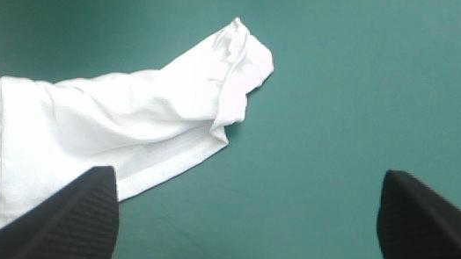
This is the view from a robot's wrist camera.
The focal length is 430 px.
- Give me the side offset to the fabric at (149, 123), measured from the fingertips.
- left: 0.092 metres
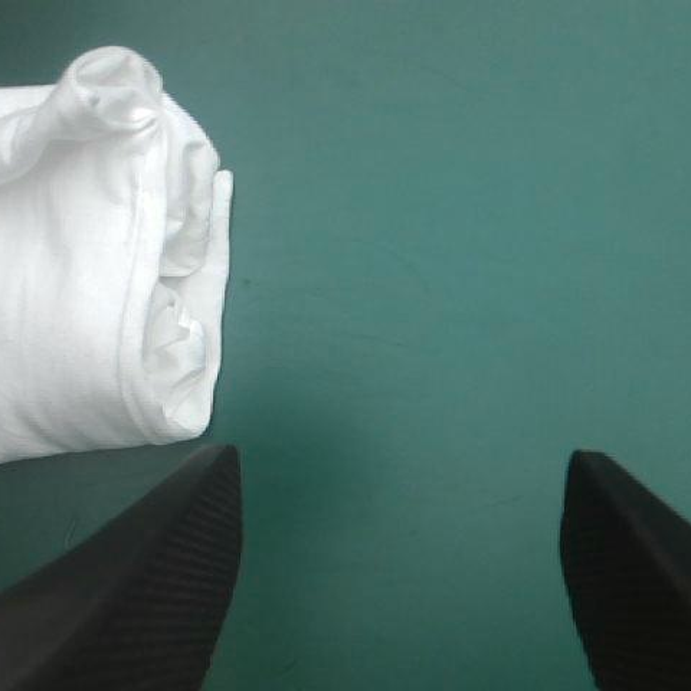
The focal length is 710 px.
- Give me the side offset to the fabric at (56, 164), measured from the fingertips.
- left: 0.122 metres
